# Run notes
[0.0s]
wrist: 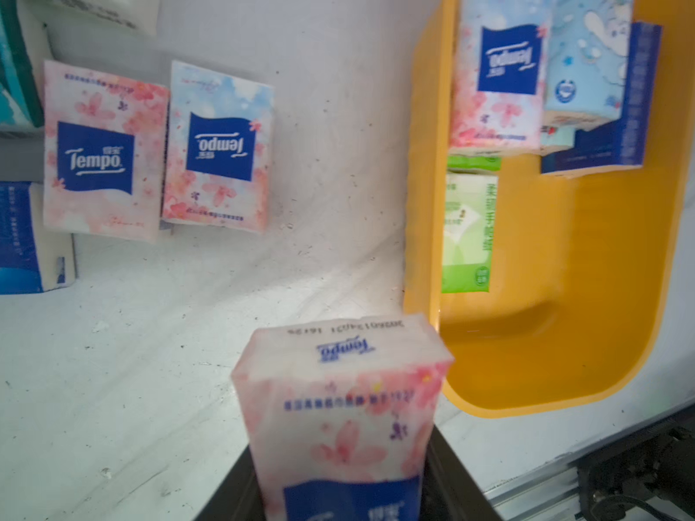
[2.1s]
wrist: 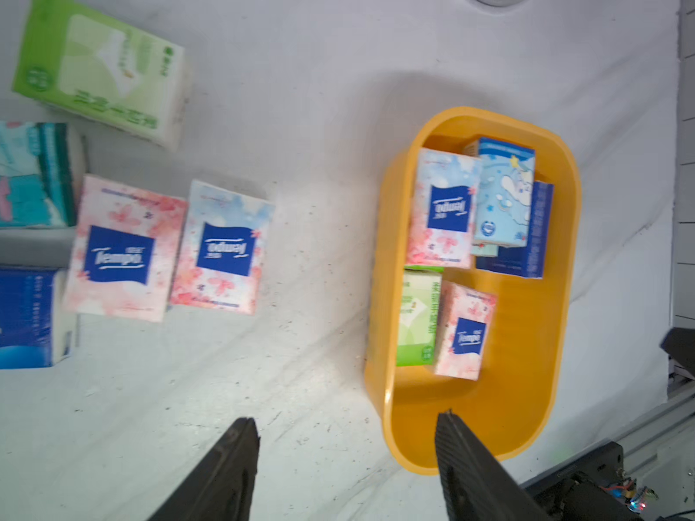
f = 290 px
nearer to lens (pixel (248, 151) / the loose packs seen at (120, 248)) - The loose packs seen at (120, 248)
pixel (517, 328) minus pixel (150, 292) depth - 4.0 in
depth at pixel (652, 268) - 15.9 in
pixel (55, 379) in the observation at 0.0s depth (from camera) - 6.6 in
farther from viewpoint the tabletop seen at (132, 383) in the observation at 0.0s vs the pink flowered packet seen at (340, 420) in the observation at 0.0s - The tabletop
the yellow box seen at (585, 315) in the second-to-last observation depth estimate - 8.7 in
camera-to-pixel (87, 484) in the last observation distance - 7.5 in
